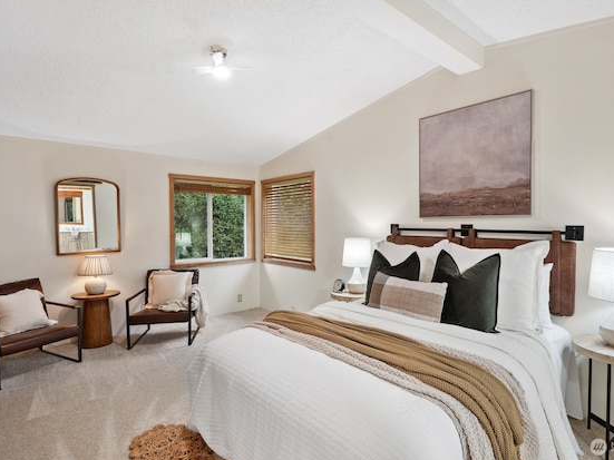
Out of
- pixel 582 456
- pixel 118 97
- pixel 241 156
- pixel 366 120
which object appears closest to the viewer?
pixel 582 456

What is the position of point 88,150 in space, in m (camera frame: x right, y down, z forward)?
(-2.45, -0.89, 4.18)

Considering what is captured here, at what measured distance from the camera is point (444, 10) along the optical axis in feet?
7.91

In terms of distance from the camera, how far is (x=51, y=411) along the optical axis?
2710 mm

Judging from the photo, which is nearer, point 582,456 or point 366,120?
point 582,456

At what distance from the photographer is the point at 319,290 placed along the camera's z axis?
4.61 meters

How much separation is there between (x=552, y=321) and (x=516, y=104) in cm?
167

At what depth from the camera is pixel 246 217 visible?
5.58m

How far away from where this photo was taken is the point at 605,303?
2.44 m

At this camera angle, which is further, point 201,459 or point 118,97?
point 118,97

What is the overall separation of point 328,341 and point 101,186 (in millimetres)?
3503

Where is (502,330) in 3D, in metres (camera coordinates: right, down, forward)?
(1.24, 0.64, 2.30)

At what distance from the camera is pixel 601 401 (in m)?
2.46

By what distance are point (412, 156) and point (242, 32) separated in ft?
6.24

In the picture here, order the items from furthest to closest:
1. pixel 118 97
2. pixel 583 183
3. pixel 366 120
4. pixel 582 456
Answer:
pixel 366 120
pixel 118 97
pixel 583 183
pixel 582 456

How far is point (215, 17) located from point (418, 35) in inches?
52.1

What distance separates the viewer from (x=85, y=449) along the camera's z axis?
7.44 ft

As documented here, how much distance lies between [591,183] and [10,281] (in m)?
5.17

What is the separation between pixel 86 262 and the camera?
3993 millimetres

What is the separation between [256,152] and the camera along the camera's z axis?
4946 millimetres

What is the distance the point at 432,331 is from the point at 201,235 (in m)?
3.85

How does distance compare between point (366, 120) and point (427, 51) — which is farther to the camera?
point (366, 120)

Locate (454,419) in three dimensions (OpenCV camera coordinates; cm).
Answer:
(56, 72, 138)
